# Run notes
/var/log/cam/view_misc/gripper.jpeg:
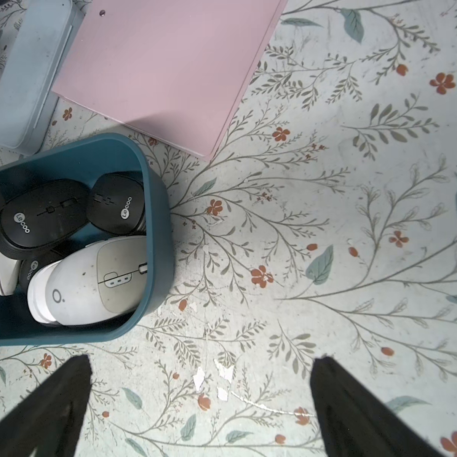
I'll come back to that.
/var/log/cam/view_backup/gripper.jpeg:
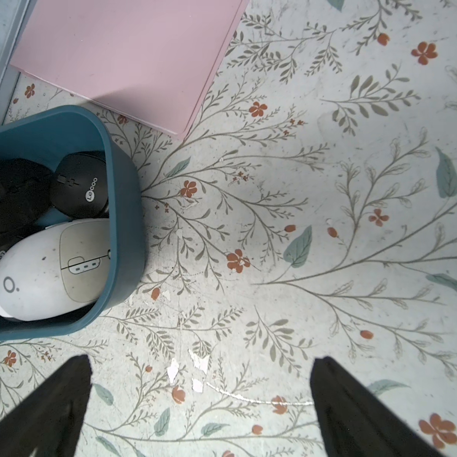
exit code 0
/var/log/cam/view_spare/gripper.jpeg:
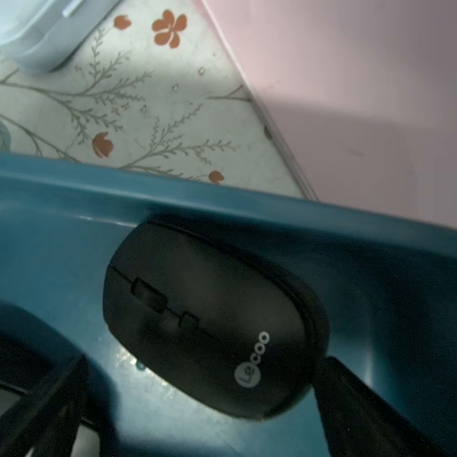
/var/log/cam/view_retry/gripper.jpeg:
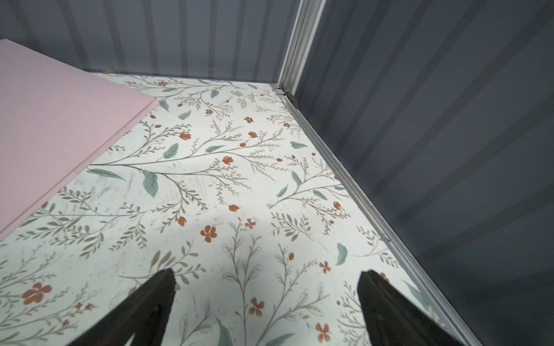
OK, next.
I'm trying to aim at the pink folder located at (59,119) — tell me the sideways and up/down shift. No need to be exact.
Left by 0.26 meters, then up by 0.03 meters.
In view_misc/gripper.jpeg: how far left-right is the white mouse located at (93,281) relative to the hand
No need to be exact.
Left by 0.09 meters.
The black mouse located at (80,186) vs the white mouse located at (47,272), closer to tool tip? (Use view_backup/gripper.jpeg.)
The white mouse.
